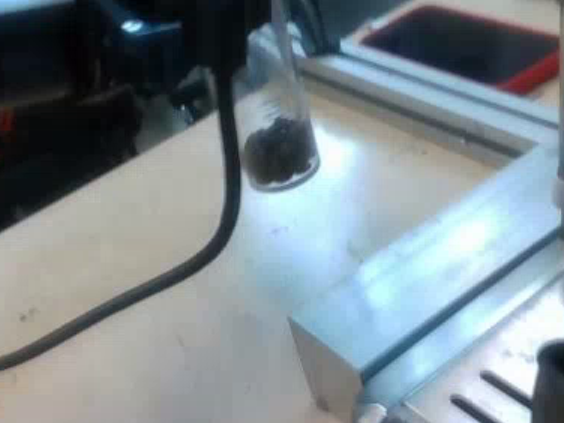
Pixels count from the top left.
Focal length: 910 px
Prompt: does the point at 189,305 sit closer to the lens than the point at 417,417 does
Format: JSON
Response: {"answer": false}

Prompt: does the point at 50,212 sit closer to the lens than the point at 86,129 does
Format: JSON
Response: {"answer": true}

Prompt: does the point at 206,228 sit closer to the lens than the point at 425,350 does
Format: JSON
Response: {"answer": false}

Prompt: Give me the depth of the point at 197,248. (in inches) Format: JSON
Response: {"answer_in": 21.3}

